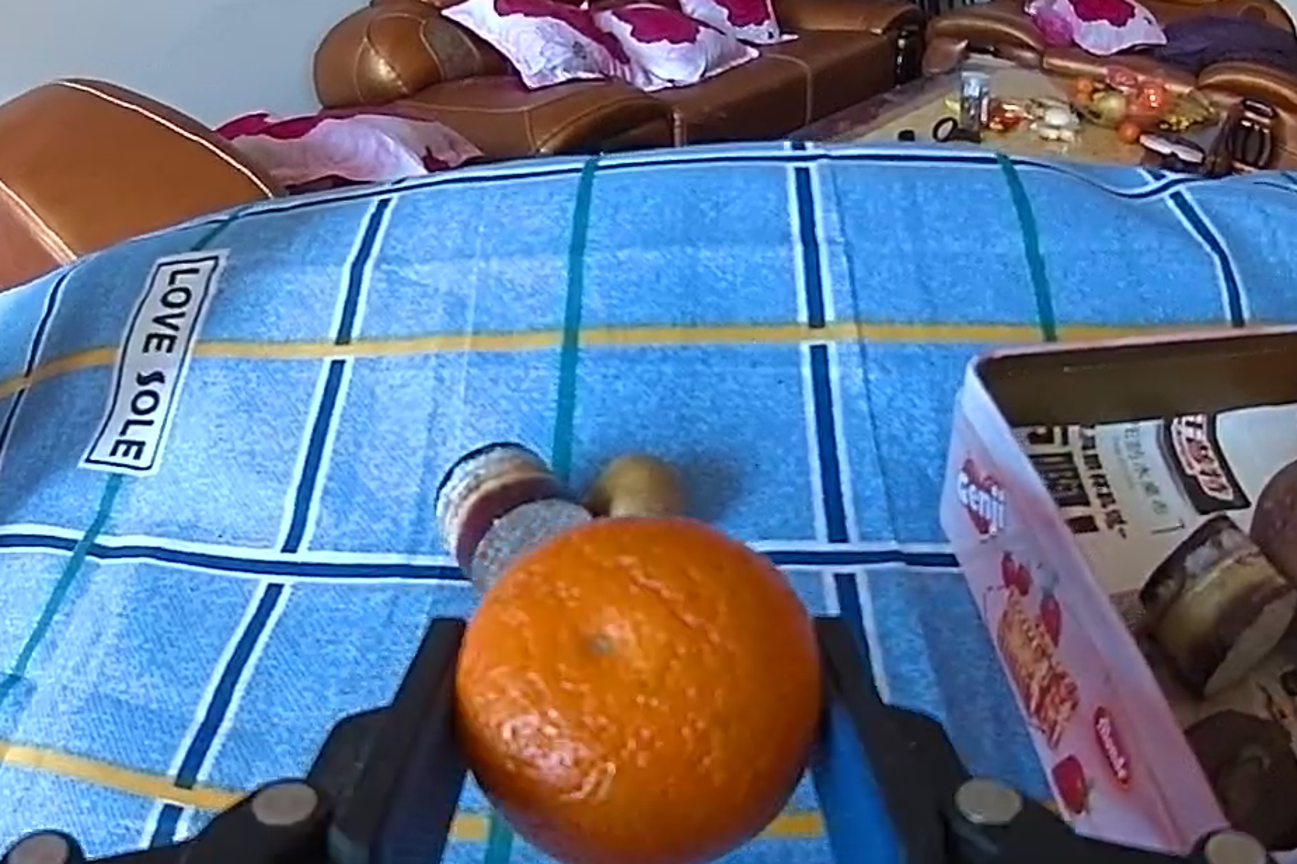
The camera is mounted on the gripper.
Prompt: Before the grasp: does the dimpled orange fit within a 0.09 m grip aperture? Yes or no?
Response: Yes

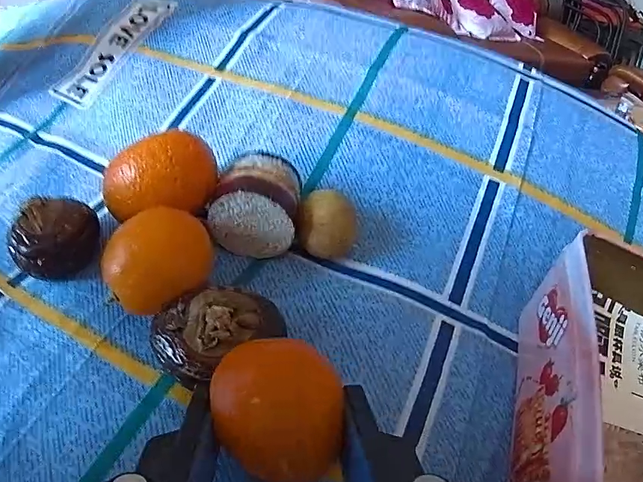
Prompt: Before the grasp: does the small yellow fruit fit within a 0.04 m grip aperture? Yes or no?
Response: Yes

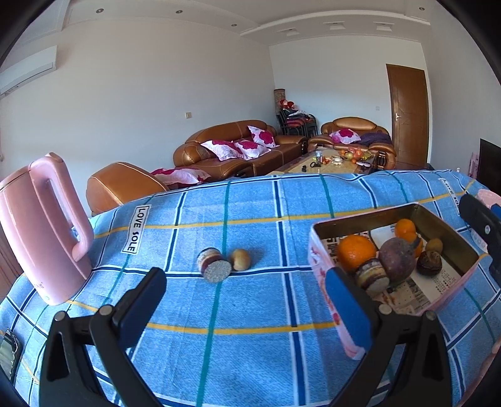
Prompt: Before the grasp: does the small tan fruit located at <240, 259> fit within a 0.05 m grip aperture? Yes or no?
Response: Yes

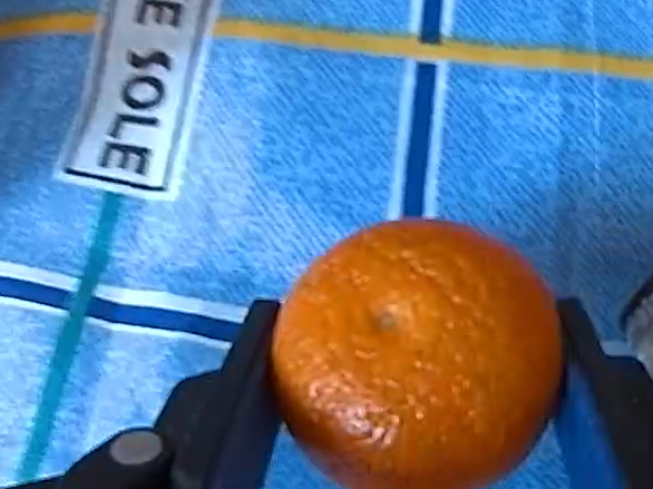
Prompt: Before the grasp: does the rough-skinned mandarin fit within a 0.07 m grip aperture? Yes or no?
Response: Yes

